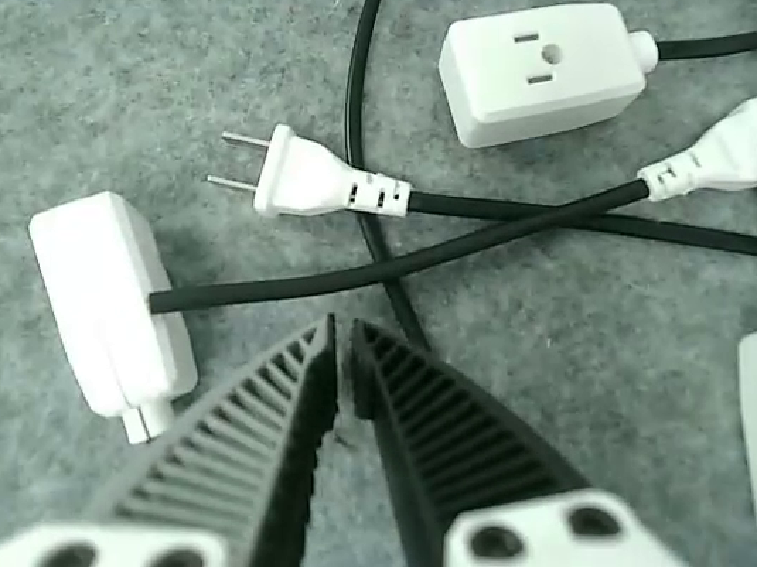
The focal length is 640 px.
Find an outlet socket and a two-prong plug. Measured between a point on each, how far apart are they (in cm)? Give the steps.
Outlet socket: at (539, 72), depth ≈ 16.5 cm
Two-prong plug: at (304, 180), depth ≈ 16.6 cm
Gap across the image ≈ 6.7 cm
Depth gap = 16.6 - 16.5 = 0.1 cm
Total distance = √(gap across the image² + depth gap²) = √(6.7² + 0.1²) = 6.7 cm
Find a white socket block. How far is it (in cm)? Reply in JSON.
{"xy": [101, 307], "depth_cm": 14.3}
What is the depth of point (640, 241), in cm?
17.4
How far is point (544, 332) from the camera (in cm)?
16.8
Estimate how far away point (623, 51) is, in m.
0.17
